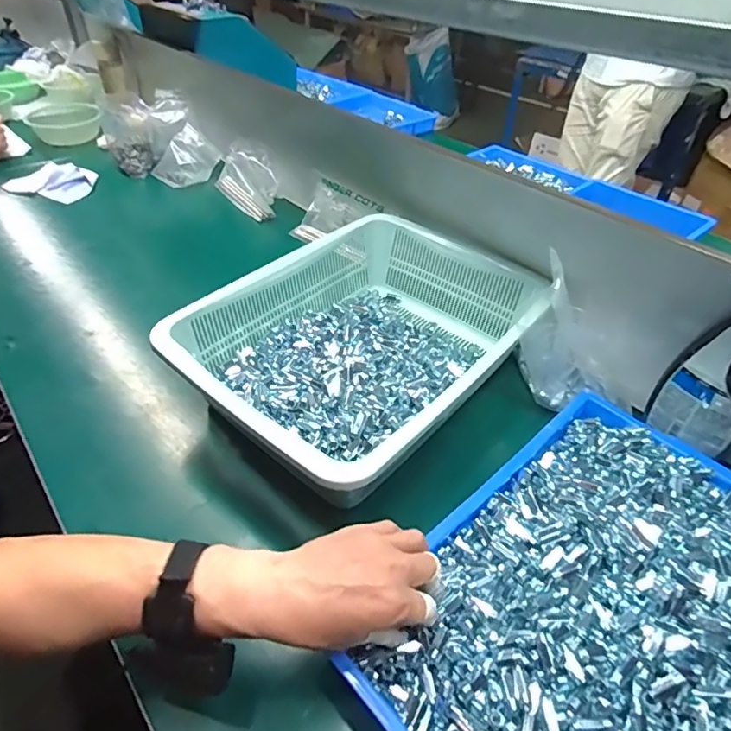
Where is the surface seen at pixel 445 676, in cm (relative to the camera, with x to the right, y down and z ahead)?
(6.1, 23.9, 41.3)

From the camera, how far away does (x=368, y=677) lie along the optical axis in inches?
16.27

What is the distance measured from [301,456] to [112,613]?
187 millimetres

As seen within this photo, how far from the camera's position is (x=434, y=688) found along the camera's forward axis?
410 millimetres

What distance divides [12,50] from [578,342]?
2460 millimetres

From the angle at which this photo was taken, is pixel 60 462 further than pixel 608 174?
No

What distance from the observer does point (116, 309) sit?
0.79 meters

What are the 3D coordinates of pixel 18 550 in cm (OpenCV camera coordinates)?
(-25.0, 13.3, 37.1)

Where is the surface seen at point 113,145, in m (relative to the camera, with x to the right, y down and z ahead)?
(-0.577, -0.505, 1.145)

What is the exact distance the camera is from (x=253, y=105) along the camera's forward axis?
3.763 feet

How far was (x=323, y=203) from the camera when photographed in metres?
0.92

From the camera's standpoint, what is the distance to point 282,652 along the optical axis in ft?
1.45

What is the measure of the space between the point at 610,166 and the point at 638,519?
1.49 m

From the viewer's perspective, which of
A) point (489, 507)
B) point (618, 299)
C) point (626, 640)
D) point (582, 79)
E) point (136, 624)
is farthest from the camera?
point (582, 79)

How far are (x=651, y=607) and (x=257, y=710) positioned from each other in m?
0.33

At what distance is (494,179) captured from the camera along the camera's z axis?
2.248ft

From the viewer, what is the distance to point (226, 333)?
65.1cm

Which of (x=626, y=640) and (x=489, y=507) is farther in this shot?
(x=489, y=507)

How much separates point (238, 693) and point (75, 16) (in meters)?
1.96

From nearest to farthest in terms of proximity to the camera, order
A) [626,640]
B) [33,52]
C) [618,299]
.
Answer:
[626,640] < [618,299] < [33,52]

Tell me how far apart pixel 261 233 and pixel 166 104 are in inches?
17.67

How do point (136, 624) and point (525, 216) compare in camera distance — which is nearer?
point (136, 624)

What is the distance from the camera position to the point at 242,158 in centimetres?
108.5
